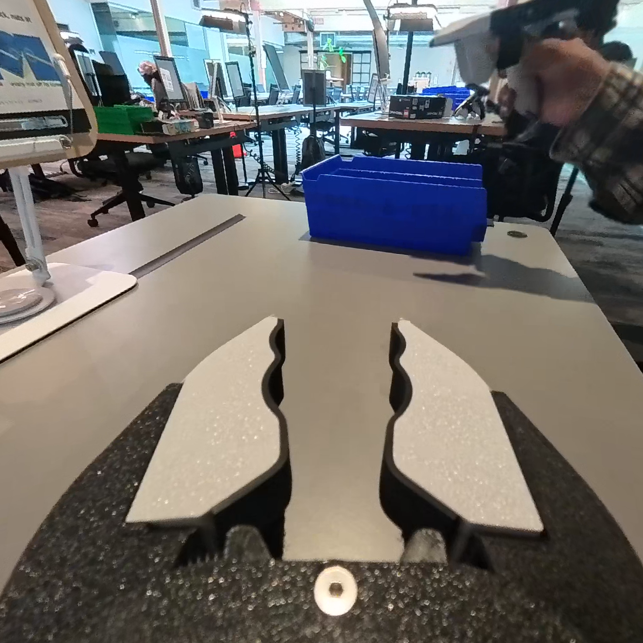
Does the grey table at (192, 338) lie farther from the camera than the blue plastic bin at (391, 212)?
Nope.

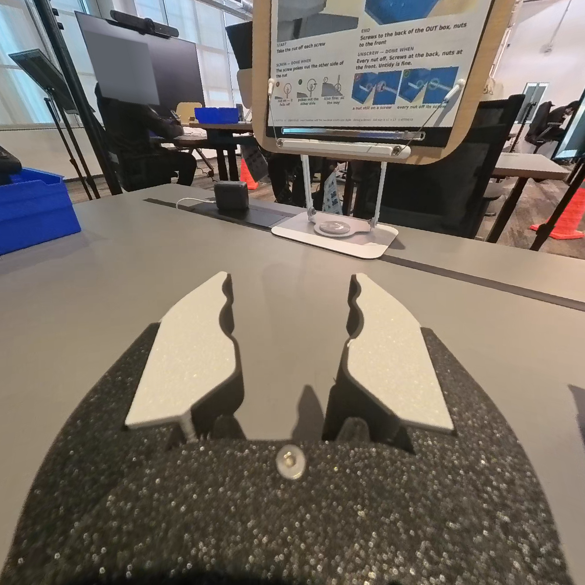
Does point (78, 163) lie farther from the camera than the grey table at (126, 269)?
Yep.

